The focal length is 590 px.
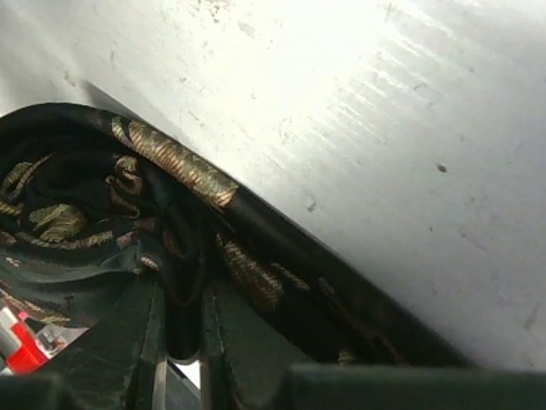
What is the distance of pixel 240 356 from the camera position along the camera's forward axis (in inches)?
3.31

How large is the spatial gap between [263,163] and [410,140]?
3.6 cm

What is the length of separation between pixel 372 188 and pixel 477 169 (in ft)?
0.064

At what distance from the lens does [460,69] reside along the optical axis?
6.7 centimetres

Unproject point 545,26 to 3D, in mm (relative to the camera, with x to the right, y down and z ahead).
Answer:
(25, -17, 57)

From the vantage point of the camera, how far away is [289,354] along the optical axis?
0.088 meters

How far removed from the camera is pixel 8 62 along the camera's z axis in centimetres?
18.0

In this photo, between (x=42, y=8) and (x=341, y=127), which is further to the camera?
(x=42, y=8)

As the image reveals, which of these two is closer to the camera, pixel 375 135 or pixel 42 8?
pixel 375 135

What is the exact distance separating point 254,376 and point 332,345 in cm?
4.3

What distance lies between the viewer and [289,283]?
0.119 m

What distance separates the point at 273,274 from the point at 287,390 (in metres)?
0.084

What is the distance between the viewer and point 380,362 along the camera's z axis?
0.113 m

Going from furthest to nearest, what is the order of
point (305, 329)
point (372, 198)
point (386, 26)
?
point (305, 329), point (372, 198), point (386, 26)

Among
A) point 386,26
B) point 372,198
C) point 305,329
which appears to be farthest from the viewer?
point 305,329

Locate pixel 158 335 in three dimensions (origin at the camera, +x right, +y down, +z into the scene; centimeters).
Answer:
(-1.9, 2.1, 9.5)

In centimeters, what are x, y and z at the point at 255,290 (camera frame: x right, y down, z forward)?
(-0.4, 1.8, 12.3)

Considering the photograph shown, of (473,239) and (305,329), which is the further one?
(305,329)

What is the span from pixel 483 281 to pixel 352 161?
0.025 metres

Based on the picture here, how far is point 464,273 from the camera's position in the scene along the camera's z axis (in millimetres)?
89

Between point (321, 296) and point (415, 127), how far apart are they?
47 mm

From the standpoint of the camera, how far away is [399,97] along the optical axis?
0.076 metres

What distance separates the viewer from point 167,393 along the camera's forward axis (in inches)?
15.00
